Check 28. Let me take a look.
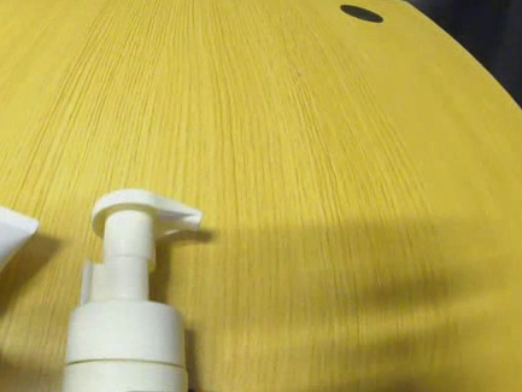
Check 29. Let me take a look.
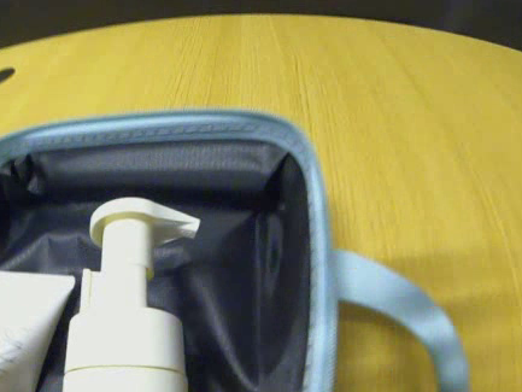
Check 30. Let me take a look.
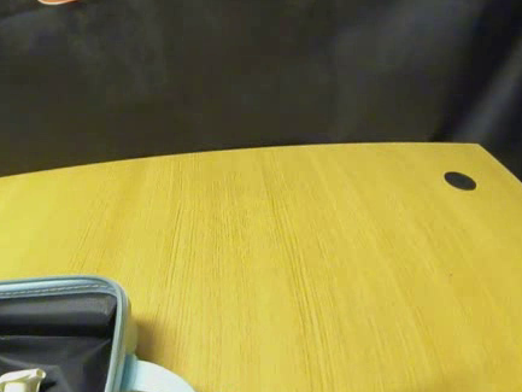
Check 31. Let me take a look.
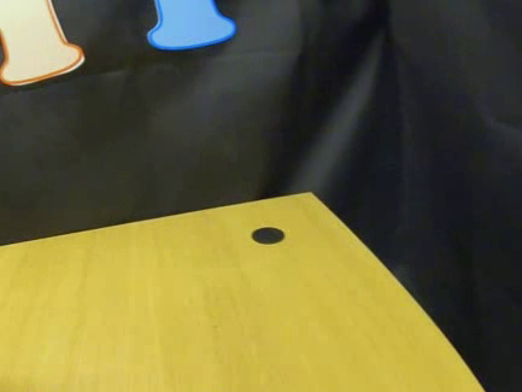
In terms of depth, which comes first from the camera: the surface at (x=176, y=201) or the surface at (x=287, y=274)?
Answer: The surface at (x=287, y=274)
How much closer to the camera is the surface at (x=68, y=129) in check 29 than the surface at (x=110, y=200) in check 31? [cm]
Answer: 48.8 cm
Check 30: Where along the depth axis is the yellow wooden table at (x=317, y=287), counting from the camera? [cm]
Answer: 39.0 cm
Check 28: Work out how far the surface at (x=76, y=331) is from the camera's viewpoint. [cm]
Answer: 11.3 cm
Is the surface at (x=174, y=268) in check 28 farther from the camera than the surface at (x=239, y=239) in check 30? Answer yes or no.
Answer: No
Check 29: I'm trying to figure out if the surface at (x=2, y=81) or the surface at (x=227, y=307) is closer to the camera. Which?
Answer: The surface at (x=227, y=307)
